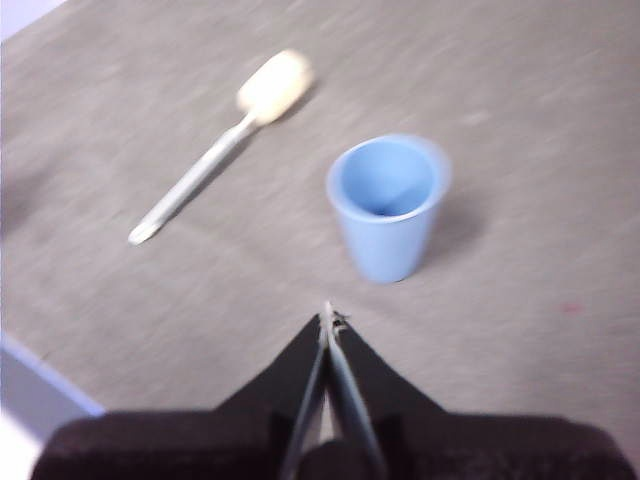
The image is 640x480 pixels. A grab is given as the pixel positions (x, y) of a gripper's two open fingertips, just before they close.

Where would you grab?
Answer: [[330, 204], [447, 201]]

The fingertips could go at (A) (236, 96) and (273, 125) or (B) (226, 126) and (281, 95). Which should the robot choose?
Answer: A

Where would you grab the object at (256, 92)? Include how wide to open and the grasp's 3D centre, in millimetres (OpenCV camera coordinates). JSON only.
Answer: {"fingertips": [[239, 92], [298, 112]], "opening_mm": 90, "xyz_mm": [-72, -162, 535]}

